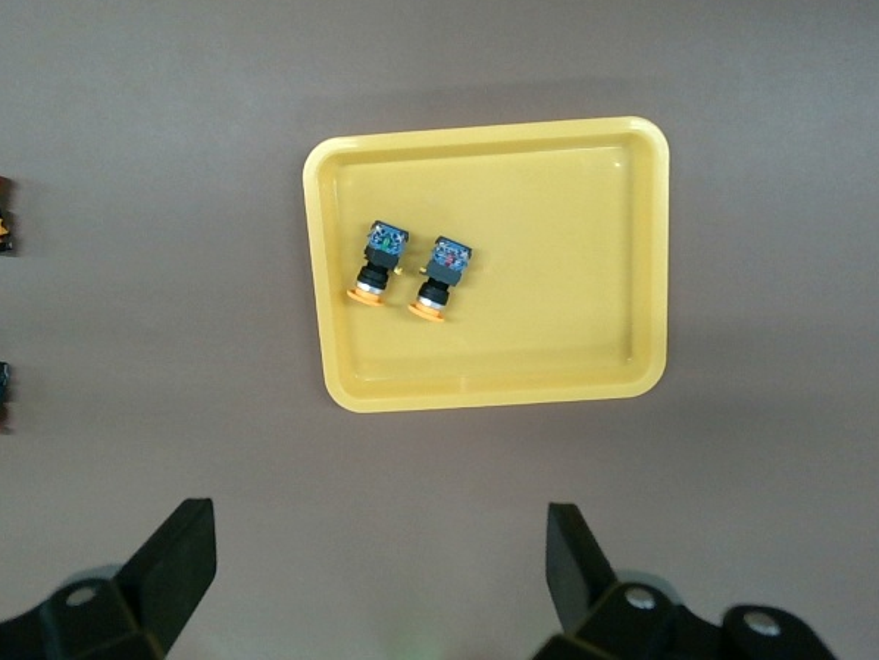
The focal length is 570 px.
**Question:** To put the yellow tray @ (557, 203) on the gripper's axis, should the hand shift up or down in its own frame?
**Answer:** up

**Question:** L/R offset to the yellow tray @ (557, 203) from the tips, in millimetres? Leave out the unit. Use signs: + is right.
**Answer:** 142

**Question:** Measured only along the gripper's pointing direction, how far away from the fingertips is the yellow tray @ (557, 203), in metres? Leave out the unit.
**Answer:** 0.398

